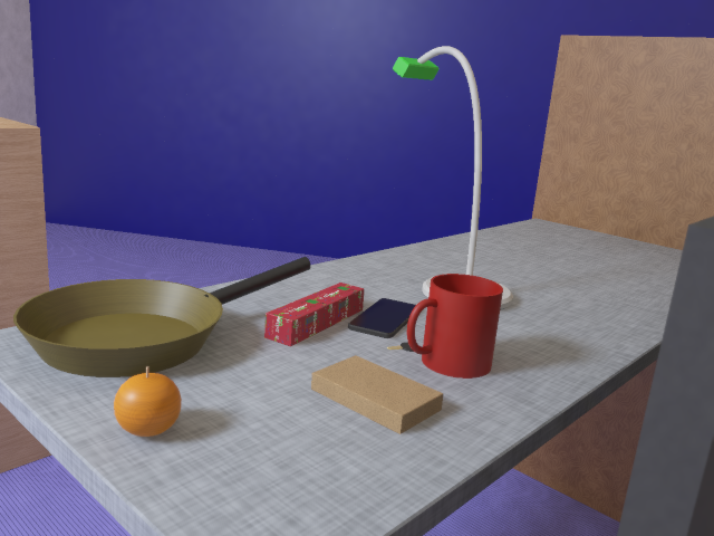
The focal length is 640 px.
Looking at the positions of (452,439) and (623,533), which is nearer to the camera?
(623,533)

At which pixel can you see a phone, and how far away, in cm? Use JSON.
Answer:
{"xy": [383, 318], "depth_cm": 93.1}

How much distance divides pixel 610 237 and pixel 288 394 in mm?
1218

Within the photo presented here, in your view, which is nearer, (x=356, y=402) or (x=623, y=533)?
(x=623, y=533)

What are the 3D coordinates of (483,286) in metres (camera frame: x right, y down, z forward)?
(0.163, 0.024, 0.826)

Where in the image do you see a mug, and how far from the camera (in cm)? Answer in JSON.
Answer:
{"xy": [459, 325], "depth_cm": 76.2}

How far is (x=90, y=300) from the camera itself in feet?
2.840

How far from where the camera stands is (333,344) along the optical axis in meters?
0.848

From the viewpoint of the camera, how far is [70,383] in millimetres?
690

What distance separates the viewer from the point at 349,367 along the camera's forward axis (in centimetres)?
73.3

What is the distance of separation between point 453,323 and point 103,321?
46.1 cm

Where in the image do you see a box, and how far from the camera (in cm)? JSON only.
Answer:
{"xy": [377, 393], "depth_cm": 67.8}

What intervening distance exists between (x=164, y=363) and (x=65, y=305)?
205mm

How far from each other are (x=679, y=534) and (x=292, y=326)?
25.41 inches

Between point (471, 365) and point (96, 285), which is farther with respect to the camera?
point (96, 285)

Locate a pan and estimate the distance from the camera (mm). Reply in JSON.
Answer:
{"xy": [131, 322], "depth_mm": 855}

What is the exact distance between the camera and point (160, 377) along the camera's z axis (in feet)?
1.975

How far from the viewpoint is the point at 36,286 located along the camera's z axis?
1723mm

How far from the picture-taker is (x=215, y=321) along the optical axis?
77.4 centimetres

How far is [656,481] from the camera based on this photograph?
0.207 metres

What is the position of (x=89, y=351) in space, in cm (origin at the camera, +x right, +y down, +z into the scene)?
(-28.2, 8.8, 67.6)
